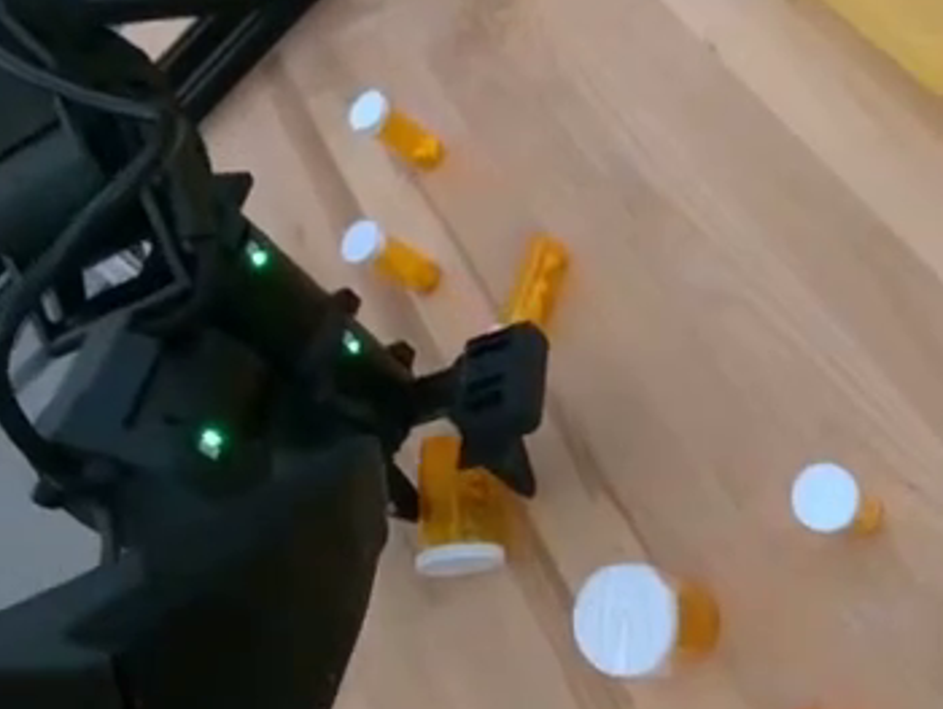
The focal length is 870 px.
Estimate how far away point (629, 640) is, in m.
0.349
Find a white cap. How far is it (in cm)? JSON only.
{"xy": [629, 599], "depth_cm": 35.4}
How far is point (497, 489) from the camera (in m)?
0.475
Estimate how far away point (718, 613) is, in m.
0.402
